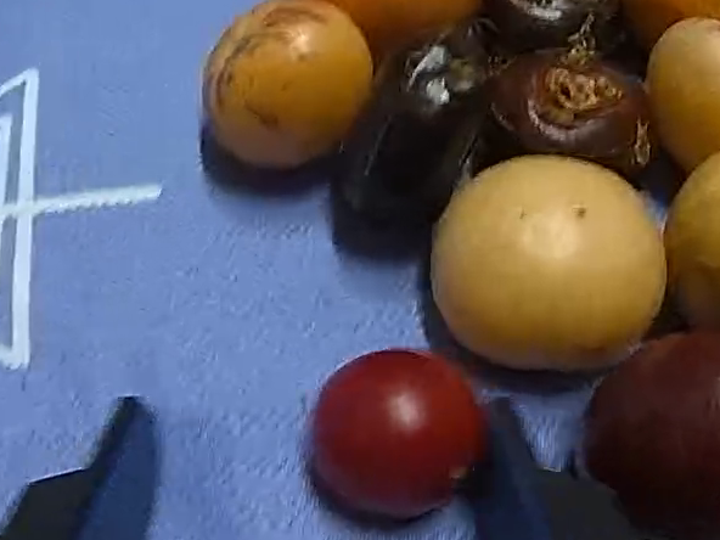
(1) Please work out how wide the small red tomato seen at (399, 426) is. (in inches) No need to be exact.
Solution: Approximately 1 inch
